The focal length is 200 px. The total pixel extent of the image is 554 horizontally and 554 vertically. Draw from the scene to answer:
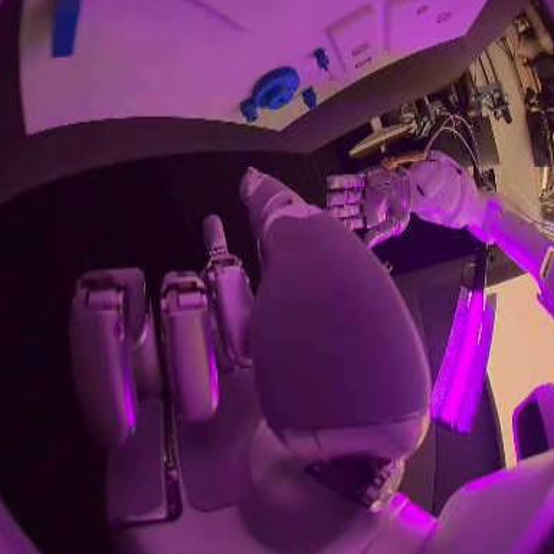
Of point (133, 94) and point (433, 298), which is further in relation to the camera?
point (433, 298)

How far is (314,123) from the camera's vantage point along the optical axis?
401mm

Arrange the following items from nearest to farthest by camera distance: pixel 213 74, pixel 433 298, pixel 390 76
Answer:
pixel 213 74
pixel 390 76
pixel 433 298

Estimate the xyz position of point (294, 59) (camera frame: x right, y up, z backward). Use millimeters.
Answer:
(21, 187, -156)

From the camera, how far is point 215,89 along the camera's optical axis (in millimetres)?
155

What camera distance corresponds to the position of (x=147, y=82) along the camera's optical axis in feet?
0.327

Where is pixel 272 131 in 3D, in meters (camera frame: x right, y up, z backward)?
(-0.008, 0.242, -0.357)

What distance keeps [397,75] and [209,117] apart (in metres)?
0.356

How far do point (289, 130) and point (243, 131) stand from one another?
0.472 feet

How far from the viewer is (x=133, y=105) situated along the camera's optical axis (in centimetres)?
11.2

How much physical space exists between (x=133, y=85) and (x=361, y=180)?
0.318m

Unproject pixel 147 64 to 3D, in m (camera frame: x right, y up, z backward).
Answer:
(-0.092, 0.119, -0.084)

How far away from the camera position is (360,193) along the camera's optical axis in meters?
0.288

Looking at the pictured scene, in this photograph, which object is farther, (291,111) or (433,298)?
(433,298)

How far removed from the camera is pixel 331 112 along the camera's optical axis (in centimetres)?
36.9

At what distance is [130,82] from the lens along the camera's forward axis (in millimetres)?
89

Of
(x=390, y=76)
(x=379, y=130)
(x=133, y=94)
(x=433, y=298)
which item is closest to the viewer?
(x=133, y=94)

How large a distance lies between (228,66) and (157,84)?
0.215 ft

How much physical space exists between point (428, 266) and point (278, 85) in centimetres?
311.1

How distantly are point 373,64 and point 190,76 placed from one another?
0.831 ft

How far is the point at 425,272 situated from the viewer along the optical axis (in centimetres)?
238.3

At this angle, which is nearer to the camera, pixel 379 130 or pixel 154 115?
pixel 154 115

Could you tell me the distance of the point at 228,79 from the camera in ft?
0.490
